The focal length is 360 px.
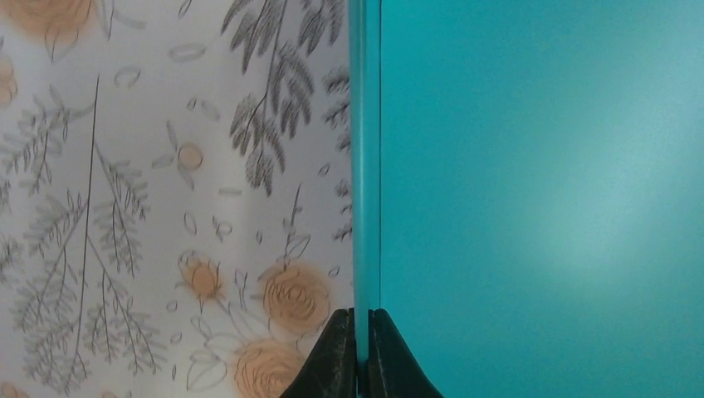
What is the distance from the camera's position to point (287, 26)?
0.357 feet

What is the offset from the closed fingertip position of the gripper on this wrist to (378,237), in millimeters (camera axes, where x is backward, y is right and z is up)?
(-21, 6, 22)

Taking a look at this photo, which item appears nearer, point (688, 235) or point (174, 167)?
point (688, 235)

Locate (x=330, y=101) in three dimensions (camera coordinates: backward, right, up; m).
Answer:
(-0.113, -0.007, 0.030)

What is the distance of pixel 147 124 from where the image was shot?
0.412ft

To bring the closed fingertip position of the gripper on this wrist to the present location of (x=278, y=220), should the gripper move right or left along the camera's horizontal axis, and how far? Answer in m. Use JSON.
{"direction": "left", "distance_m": 0.028}

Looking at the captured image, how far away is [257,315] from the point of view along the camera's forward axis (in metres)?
0.141

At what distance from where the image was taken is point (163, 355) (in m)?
0.155

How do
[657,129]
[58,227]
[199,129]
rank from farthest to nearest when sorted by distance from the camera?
[58,227] > [199,129] > [657,129]

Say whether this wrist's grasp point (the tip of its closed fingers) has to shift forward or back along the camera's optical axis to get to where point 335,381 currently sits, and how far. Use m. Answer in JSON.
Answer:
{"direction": "back", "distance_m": 0.038}

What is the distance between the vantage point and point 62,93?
128 millimetres

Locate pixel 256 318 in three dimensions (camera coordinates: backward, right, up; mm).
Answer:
(-141, -38, -48)

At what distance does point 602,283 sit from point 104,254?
0.182m

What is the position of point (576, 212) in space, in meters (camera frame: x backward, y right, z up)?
(-0.107, 0.067, -0.004)

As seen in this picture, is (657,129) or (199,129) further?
(199,129)

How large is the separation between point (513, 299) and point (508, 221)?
0.027 meters

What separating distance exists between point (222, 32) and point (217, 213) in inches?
2.41

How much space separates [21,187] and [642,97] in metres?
0.217

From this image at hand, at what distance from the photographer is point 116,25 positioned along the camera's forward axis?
0.385ft

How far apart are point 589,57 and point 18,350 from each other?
25.8cm

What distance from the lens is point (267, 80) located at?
0.376ft

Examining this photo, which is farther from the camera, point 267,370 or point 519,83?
point 267,370

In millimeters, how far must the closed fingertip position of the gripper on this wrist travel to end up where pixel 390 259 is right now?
29

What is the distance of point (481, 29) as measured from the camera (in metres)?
0.096

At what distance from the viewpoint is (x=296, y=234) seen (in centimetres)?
12.8

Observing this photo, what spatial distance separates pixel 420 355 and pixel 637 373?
0.069 m

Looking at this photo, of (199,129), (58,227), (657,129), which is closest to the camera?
(657,129)
